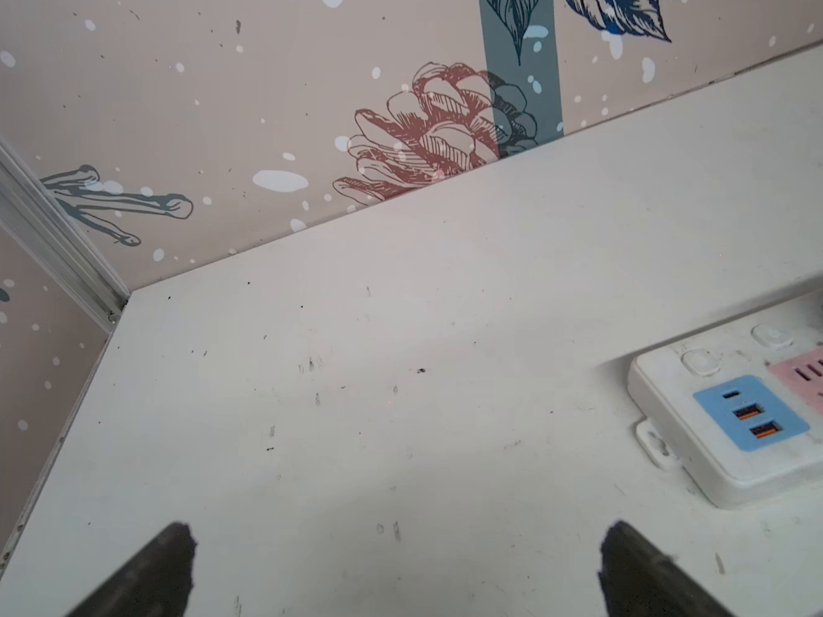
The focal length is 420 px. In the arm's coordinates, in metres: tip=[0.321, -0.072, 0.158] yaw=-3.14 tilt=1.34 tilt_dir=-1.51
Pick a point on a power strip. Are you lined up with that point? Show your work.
Power strip: pixel (804, 455)
Where the gripper would land if it went straight down: below the image
Error right in the image ≈ 0.164 m
Error up in the image ≈ 0.062 m
Image right, in the arm's axes = (cos(yaw), sin(yaw)) = (cos(-3.14), sin(-3.14)) = (-1.000, -0.002)
Image up, in the arm's axes = (-sin(yaw), cos(yaw)) = (0.002, -1.000)
Move = error right × image right + error up × image up = 0.164 × (-1.000, -0.002) + 0.062 × (0.002, -1.000) = (-0.164, -0.062) m
Target = tip + move = (0.321, -0.072) + (-0.164, -0.062) = (0.157, -0.134) m
Length of the move = √((-0.164)² + (-0.062)²) = 0.175 m
Lined up (within 0.02 m)? 0.175 ≥ 0.02, so no
